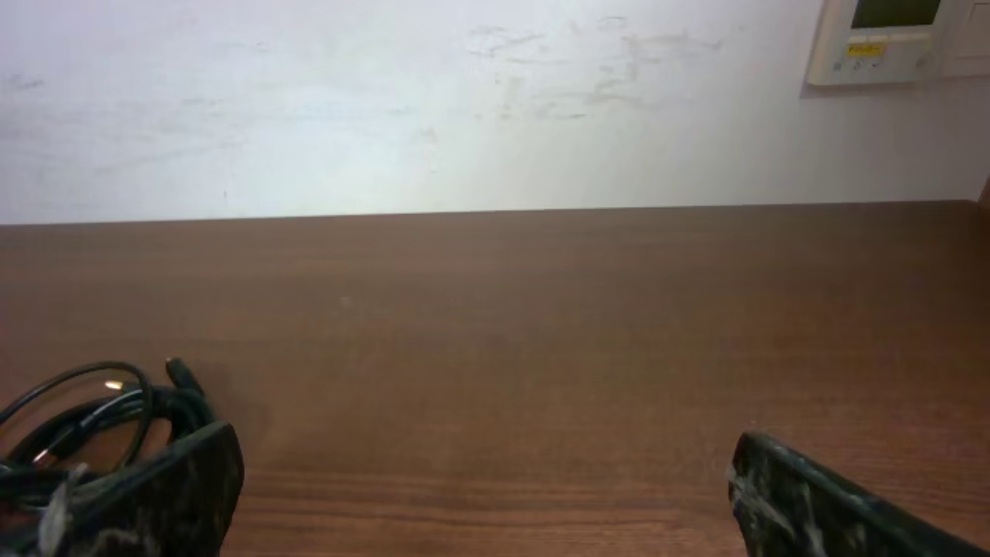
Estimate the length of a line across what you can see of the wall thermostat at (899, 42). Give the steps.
Physical span ~ 13.8 cm
Endpoints: (815, 42), (952, 42)
Span in pixels = 952 - 815 = 137 px
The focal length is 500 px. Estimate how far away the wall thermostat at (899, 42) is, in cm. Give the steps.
Depth = focal length * physical span / span in pixels = 500 * 13.8 / 137 = 50.4 cm
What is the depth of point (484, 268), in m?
0.506
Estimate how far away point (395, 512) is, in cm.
27.4
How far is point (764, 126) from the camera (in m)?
0.570
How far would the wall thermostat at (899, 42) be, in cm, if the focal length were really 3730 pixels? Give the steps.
Depth = focal length * physical span / span in pixels = 3730 * 13.8 / 137 = 375.7 cm
